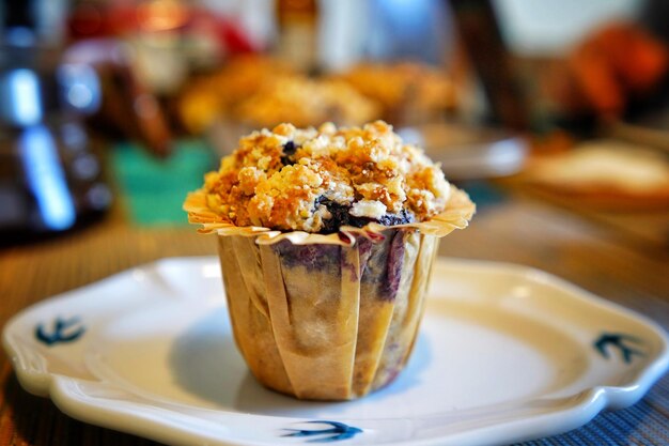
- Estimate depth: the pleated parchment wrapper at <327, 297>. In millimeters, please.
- Looks like 259 millimeters.
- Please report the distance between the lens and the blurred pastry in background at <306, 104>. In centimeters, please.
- The camera is 56.0 centimeters from the blurred pastry in background at <306, 104>.
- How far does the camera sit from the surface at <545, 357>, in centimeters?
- Depth: 29.4 centimeters.
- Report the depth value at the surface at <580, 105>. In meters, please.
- The surface at <580, 105> sits about 0.748 meters away.
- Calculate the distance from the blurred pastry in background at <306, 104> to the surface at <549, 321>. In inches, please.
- Best guess: 11.0 inches.
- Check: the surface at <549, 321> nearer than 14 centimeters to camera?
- nope
